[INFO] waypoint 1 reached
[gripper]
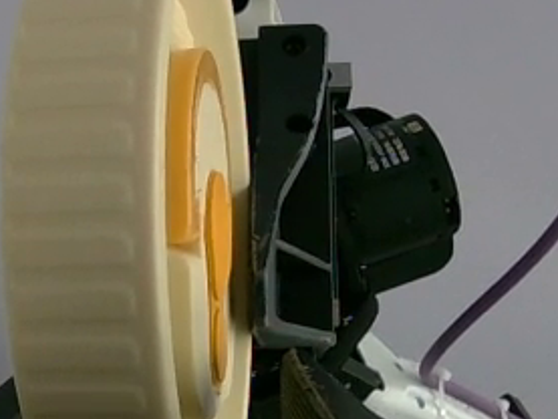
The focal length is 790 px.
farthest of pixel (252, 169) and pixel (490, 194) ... pixel (490, 194)
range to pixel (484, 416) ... 19.0 in
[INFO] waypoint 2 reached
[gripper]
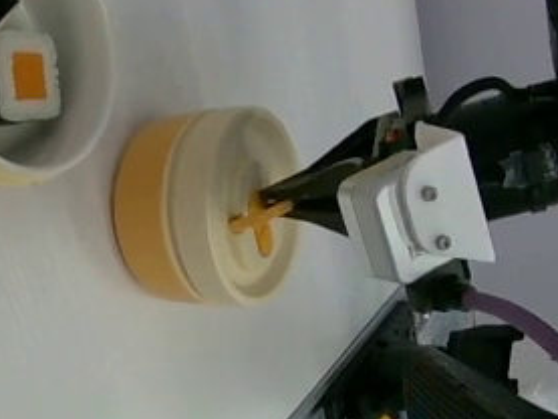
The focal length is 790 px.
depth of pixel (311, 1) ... 26.4 in
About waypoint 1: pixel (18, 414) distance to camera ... 4.0 in
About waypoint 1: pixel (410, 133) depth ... 13.3 in
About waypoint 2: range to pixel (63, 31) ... 14.5 in
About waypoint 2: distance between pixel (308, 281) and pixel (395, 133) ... 12.5 in
